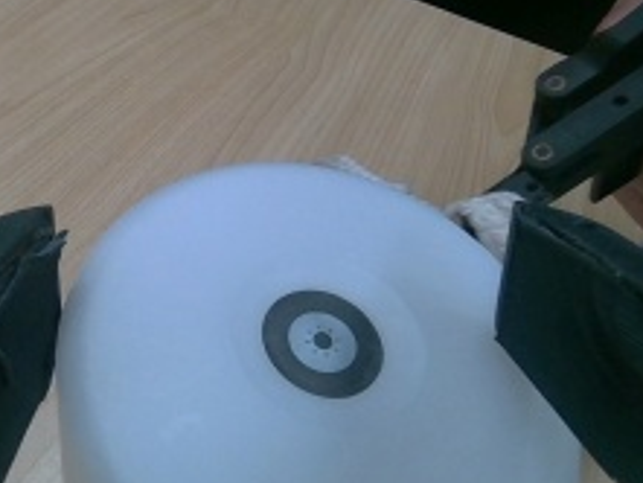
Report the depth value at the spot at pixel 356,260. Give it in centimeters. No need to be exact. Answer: 10 centimeters.
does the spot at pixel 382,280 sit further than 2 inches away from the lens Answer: yes
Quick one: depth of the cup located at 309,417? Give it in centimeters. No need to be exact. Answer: That's 8 centimeters.
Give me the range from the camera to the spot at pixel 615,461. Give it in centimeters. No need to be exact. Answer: Depth: 8 centimeters.
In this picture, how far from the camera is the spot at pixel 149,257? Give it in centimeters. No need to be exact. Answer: Around 9 centimeters.
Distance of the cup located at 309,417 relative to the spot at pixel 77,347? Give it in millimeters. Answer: Straight line: 32 millimeters.
